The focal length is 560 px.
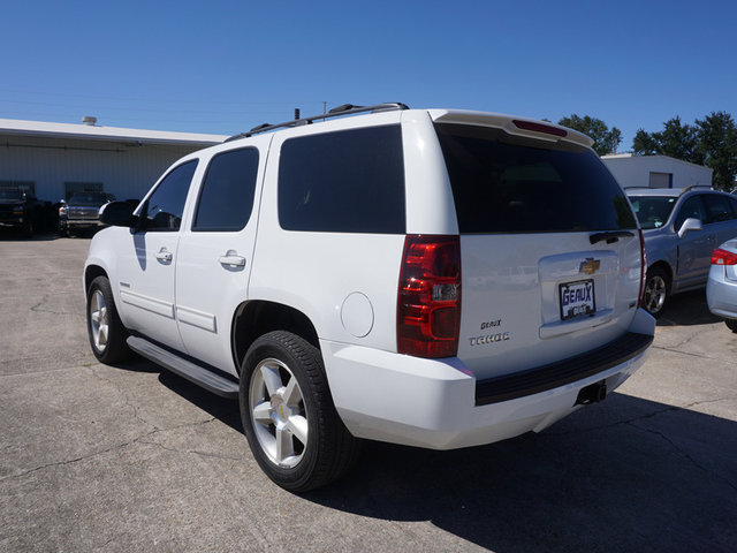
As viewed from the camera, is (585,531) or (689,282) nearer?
(585,531)

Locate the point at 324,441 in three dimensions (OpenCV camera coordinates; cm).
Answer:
(-21, 80, 271)

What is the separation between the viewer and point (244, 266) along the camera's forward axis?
3.20m

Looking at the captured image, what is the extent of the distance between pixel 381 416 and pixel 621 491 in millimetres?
1598

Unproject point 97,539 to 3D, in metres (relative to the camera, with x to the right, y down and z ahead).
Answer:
(-1.24, 1.20, 2.56)

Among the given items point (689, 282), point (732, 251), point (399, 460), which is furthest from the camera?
point (689, 282)

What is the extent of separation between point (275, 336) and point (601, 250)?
5.91 ft

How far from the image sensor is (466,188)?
2.50 metres

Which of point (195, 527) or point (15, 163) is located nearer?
point (195, 527)

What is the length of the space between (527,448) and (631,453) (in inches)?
25.5

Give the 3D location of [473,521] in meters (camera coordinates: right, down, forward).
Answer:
(0.52, 1.21, 2.78)

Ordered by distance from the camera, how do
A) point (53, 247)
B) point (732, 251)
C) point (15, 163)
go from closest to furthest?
point (732, 251) → point (53, 247) → point (15, 163)

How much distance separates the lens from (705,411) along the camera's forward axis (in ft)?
14.1

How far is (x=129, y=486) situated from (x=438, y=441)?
1765 mm

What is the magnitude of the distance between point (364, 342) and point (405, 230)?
1.71 feet

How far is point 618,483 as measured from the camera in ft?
10.5

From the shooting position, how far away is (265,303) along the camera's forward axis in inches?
126

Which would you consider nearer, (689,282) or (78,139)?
(689,282)

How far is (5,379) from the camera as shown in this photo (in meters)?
4.80

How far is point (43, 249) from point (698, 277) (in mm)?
17465

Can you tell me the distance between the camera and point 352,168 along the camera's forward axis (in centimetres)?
280

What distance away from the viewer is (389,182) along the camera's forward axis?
257cm

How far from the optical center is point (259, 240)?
123 inches
